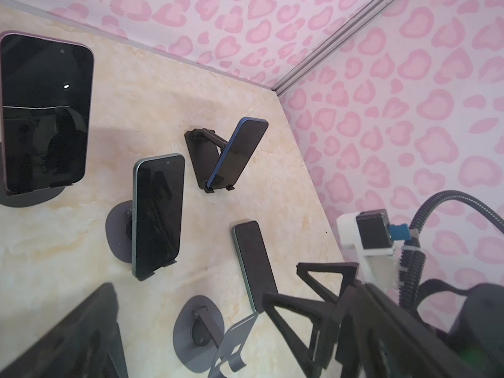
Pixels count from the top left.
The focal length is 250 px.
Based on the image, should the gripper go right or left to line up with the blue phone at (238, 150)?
right
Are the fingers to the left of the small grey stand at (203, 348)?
Nope
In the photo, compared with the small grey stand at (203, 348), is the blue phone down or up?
up
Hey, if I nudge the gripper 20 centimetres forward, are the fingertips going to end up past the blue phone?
Nope
